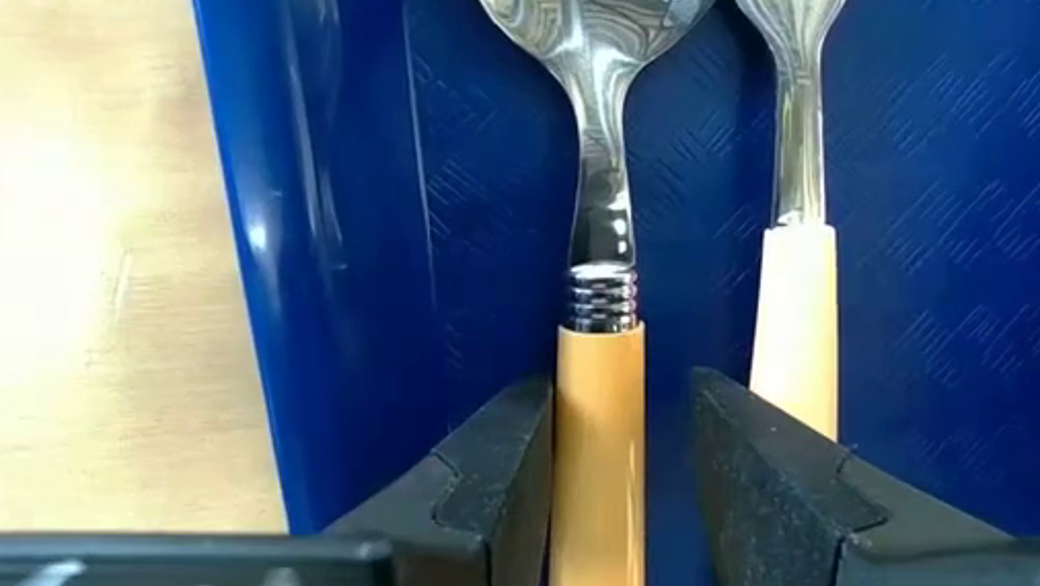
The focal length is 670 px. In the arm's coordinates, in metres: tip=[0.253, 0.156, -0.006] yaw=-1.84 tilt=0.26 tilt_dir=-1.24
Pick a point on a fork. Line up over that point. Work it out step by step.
Fork: pixel (790, 218)
Spot straight below the gripper: (627, 401)
Error right in the picture ≈ 0.021 m
Error up in the picture ≈ 0.031 m
Picture right, in the arm's axes = (cos(yaw), sin(yaw)) = (cos(-1.84), sin(-1.84)) = (-0.266, -0.964)
Picture up, in the arm's axes = (-sin(yaw), cos(yaw)) = (0.964, -0.266)
Move = error right × picture right + error up × picture up = 0.021 × (-0.266, -0.964) + 0.031 × (0.964, -0.266) = (0.024, -0.028) m
Target = tip + move = (0.253, 0.156) + (0.024, -0.028) = (0.277, 0.128) m
Distance to move = √(0.024² + (-0.028)²) = 0.037 m
Lined up before moving (within 0.02 m)? 0.037 ≥ 0.02, so no
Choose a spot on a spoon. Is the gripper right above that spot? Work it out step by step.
Spoon: pixel (603, 262)
Spot straight below the gripper: (627, 401)
Error right in the picture ≈ -0.007 m
Error up in the picture ≈ 0.025 m
Picture right, in the arm's axes = (cos(yaw), sin(yaw)) = (cos(-1.84), sin(-1.84)) = (-0.266, -0.964)
Picture up, in the arm's axes = (-sin(yaw), cos(yaw)) = (0.964, -0.266)
Move = error right × picture right + error up × picture up = -0.007 × (-0.266, -0.964) + 0.025 × (0.964, -0.266) = (0.026, 0.000) m
Target = tip + move = (0.253, 0.156) + (0.026, 0.000) = (0.279, 0.156) m
Distance to move = √(0.026² + 0.000²) = 0.026 m
Lined up (within 0.02 m)? 0.026 ≥ 0.02, so no
